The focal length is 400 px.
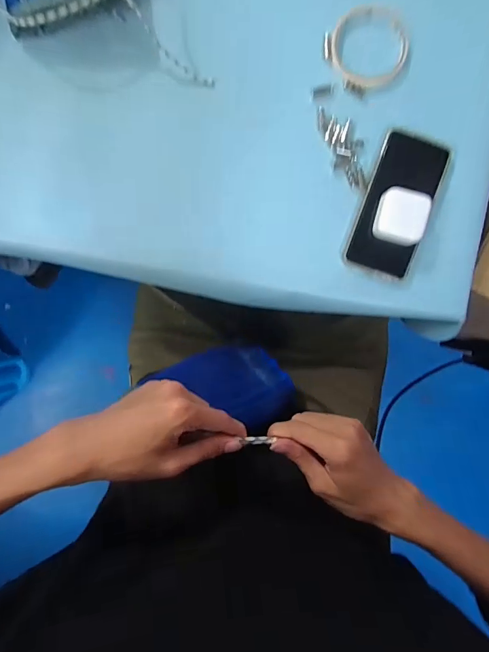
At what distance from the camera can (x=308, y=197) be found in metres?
0.494

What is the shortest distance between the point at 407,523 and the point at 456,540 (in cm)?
5.6

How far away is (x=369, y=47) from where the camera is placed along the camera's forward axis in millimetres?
456

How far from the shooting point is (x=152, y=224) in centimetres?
53.5

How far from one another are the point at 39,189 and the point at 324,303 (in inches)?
15.23

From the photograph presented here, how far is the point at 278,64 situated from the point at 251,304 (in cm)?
30.0

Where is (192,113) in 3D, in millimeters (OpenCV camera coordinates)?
(-64, -262, 487)

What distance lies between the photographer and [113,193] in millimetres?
507

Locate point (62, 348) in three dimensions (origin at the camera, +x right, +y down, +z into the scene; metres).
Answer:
(-0.593, 0.074, 1.285)

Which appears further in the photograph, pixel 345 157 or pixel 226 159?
pixel 226 159

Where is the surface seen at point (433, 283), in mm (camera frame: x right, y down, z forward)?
(223, -50, 466)

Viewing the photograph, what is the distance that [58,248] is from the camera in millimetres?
497

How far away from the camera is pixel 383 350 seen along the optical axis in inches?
24.10

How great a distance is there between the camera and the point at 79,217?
499 millimetres

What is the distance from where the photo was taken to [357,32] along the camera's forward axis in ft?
1.497

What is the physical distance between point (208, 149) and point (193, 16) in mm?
141

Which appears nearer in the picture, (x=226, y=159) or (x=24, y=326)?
(x=226, y=159)

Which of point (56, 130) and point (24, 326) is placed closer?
point (56, 130)

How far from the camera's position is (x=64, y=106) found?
46.3 cm

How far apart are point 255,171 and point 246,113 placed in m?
0.067

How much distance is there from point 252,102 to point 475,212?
29.9 centimetres
